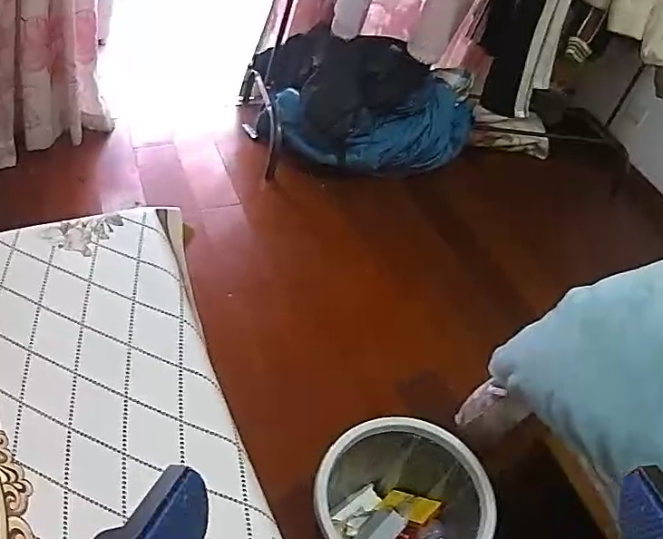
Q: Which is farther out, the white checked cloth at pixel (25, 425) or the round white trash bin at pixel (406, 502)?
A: the round white trash bin
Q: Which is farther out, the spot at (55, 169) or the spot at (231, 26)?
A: the spot at (231, 26)
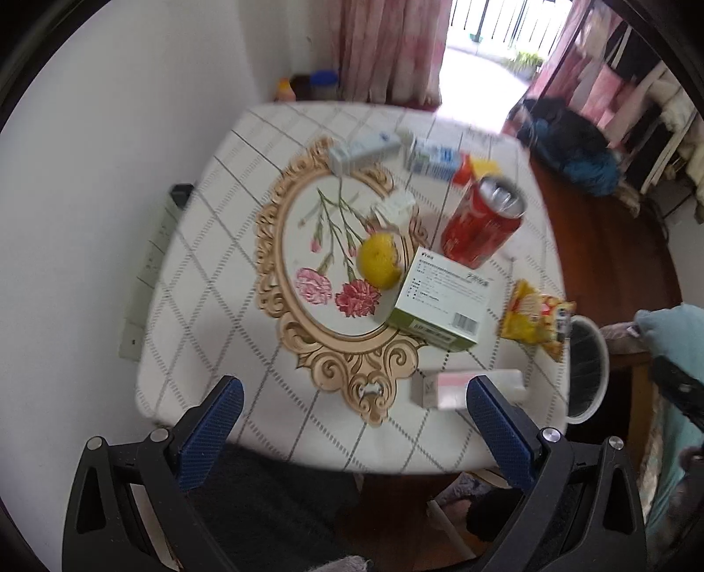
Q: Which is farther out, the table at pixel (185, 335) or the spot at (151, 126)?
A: the spot at (151, 126)
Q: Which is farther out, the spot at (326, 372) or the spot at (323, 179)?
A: the spot at (323, 179)
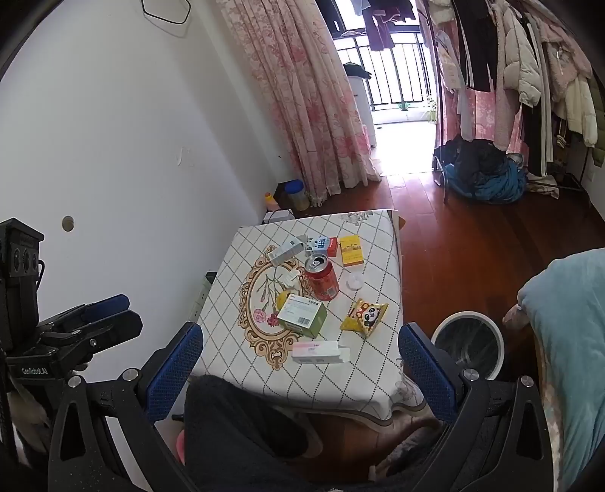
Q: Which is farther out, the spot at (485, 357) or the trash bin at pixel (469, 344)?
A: the trash bin at pixel (469, 344)
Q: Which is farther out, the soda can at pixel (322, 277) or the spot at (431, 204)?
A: the spot at (431, 204)
